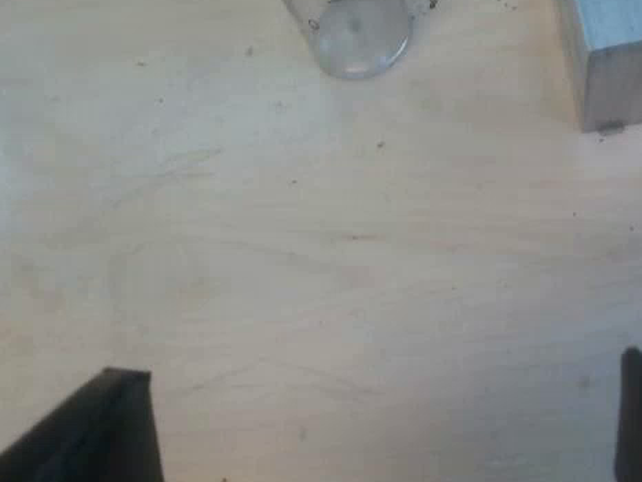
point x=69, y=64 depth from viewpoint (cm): 36.1
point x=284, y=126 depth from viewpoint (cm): 32.3
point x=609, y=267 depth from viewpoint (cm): 27.2
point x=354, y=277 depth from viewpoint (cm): 29.4
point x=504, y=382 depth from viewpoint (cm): 26.7
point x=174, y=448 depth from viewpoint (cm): 28.8
